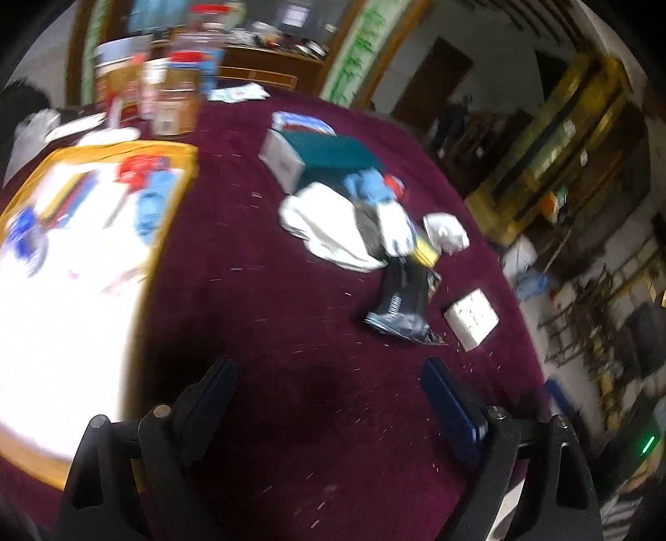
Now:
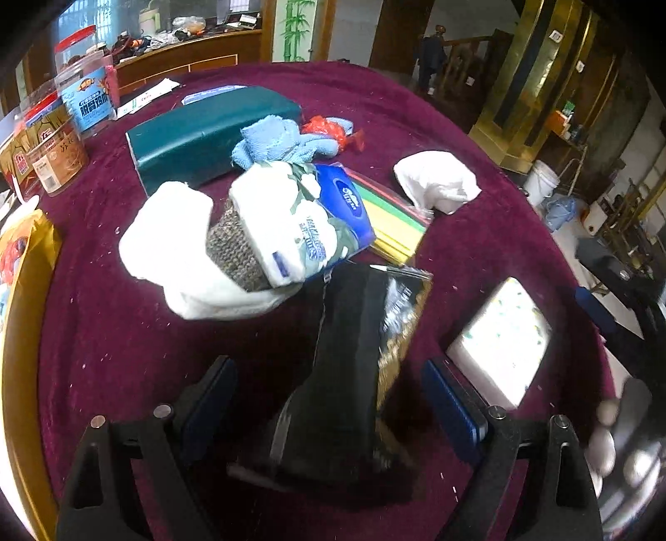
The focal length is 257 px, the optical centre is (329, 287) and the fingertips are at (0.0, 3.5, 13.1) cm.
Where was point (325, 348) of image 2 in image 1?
[407, 284]
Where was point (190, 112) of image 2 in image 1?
[326, 144]
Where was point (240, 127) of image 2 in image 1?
[358, 169]
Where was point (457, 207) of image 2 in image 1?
[454, 251]
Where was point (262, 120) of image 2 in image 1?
[370, 169]
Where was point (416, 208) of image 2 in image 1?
[433, 245]
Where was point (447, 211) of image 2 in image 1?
[449, 252]
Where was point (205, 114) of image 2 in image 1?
[335, 149]
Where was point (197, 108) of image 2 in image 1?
[326, 141]
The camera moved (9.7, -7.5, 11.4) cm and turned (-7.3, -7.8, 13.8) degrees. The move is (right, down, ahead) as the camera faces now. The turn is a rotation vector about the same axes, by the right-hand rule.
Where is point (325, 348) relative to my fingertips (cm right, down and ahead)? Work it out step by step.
Same point in image 1: (407, 284)
Lens distortion: small
Without the rotation = (407, 284) rotated by (7.3, 7.8, -13.8) degrees = (441, 226)
Disparity in y = 226 − 348 = -122 px
Pixels from centre = 226 − 287 = -61 px
Depth = (focal length × move down − pixels from centre × move ahead) ÷ disparity = (257 × (-7.5) − (-61) × 11.4) ÷ (-122) = (-1927.5 − (-695.4)) ÷ (-122) = -1232.1 ÷ (-122) = 10.1 cm
Right of the camera = (x − centre x) × depth ÷ focal length = (325 − 329) × 10.1 ÷ 257 = -0.2 cm
Down from the camera = (y − centre y) × depth ÷ focal length = (348 − 287) × 10.1 ÷ 257 = 2.4 cm
Offset = (right, down, depth) − fingertips = (-0.2, 2.4, 10.1) − (0.0, 3.5, 13.1) = (-0.2, -1.1, -3.0) cm
Between the fingers? maybe
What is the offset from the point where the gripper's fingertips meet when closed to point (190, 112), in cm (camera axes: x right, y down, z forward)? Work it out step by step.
Same point in image 1: (326, 144)
Lens distortion: too large to triangulate
Estimated depth ≈ 15.5 cm
Right of the camera ≈ -11.7 cm
Down from the camera ≈ -14.7 cm
Offset = (right, down, depth) − fingertips = (-11.7, -14.7, 15.5) − (0.0, 3.5, 13.1) = (-11.7, -18.2, 2.4) cm
Between the fingers? no
